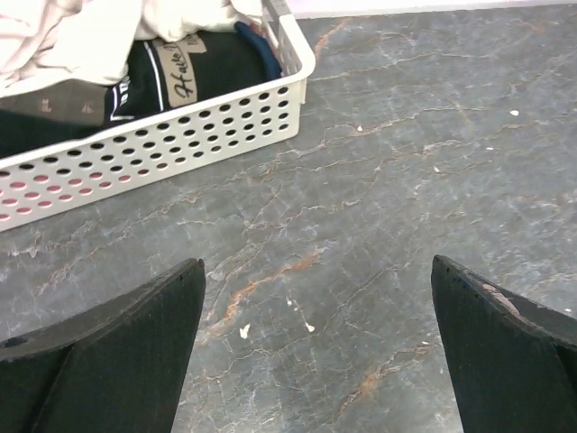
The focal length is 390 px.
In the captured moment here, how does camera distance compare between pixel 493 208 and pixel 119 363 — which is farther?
pixel 493 208

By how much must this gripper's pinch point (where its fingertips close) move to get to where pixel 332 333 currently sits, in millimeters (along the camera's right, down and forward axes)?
(22, 67, 136)

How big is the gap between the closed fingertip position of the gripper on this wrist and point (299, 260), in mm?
160

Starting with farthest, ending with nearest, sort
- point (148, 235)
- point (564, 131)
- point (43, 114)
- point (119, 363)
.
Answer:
1. point (564, 131)
2. point (148, 235)
3. point (43, 114)
4. point (119, 363)

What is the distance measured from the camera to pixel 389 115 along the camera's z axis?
366 mm

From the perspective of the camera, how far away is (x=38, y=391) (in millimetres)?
65

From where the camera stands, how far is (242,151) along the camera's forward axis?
0.342m

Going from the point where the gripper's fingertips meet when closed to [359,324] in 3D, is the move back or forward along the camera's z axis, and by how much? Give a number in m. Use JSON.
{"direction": "forward", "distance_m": 0.137}

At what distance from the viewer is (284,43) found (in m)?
0.310

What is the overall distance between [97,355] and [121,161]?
238mm

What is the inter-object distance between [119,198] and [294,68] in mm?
178

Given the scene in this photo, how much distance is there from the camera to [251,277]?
304 millimetres

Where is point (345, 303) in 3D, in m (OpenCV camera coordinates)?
(0.044, 0.066, 0.293)

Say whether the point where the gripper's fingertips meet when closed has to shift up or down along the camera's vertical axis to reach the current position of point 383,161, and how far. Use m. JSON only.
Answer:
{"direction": "up", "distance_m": 0.068}

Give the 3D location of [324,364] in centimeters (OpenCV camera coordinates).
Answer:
(2.6, 10.6, 27.5)

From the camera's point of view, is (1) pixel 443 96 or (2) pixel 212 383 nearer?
(2) pixel 212 383

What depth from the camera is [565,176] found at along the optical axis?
1.097ft

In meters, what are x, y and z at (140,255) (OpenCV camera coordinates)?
(-0.114, 0.031, 0.313)

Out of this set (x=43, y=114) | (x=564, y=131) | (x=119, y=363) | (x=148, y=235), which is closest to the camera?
(x=119, y=363)

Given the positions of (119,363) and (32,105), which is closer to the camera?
(119,363)

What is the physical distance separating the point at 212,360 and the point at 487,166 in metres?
0.283

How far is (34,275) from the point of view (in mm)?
309

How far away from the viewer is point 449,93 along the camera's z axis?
376mm

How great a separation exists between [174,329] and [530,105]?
400 mm

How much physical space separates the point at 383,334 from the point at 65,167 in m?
0.253

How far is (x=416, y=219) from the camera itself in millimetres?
320

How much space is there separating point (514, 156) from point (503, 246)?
9.4 cm
